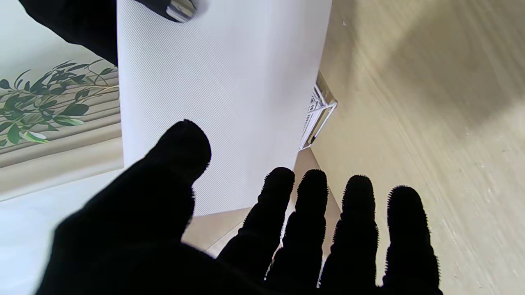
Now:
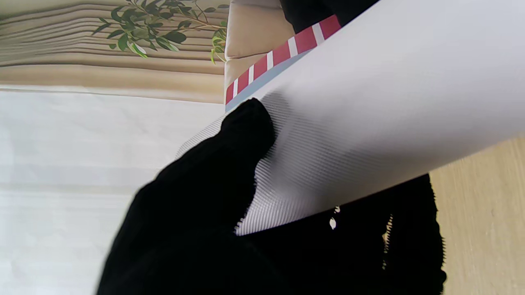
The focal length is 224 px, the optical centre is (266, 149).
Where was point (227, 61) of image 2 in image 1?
hidden
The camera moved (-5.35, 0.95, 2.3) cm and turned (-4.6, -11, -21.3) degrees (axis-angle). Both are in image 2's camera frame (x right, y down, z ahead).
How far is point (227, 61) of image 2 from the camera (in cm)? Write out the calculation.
Match in image 1: hidden, so can't triangulate
Estimated depth ~ 56.7 cm
